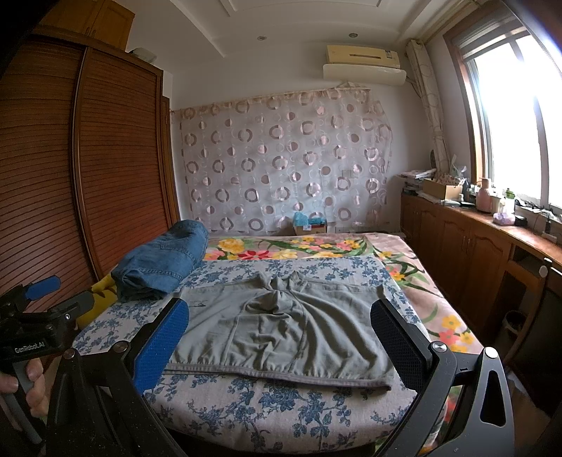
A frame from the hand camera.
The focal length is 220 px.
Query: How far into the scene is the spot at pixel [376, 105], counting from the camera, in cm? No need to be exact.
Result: It's about 188 cm away.
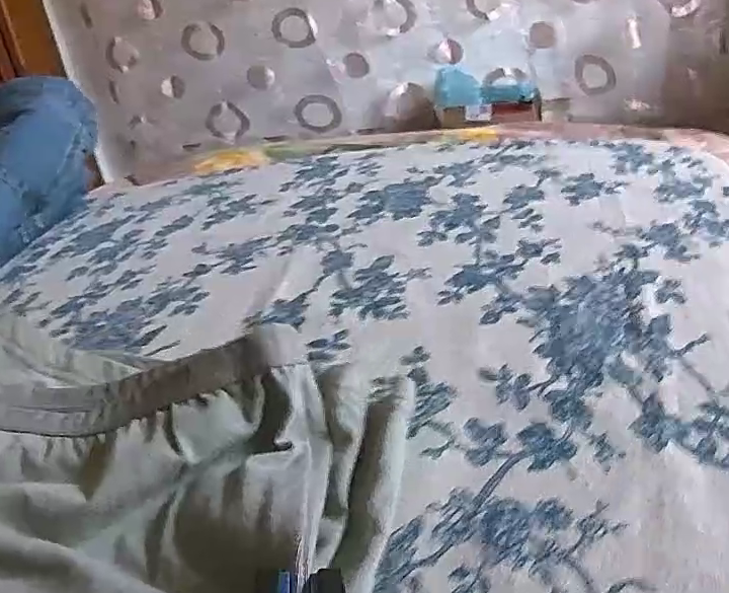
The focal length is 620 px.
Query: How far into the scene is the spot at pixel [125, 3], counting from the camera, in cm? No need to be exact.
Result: It's about 212 cm away.
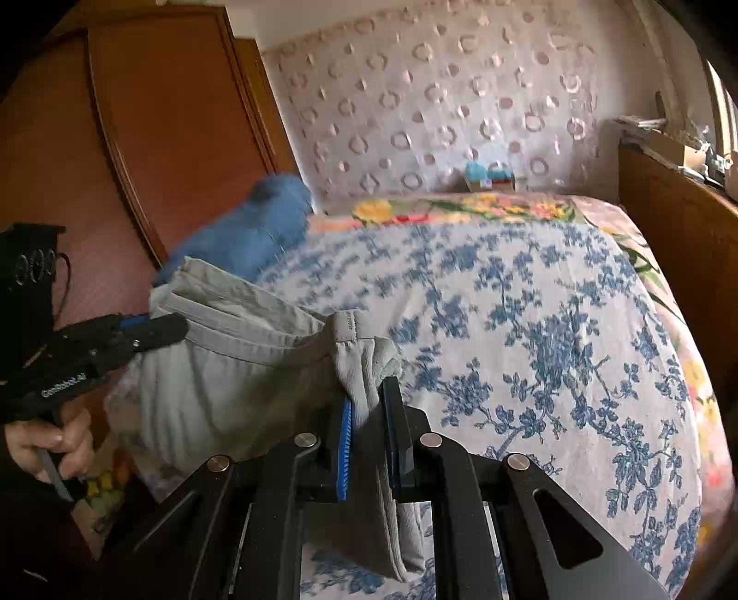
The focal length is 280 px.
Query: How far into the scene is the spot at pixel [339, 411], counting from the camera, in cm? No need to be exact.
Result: It's about 10 cm away.
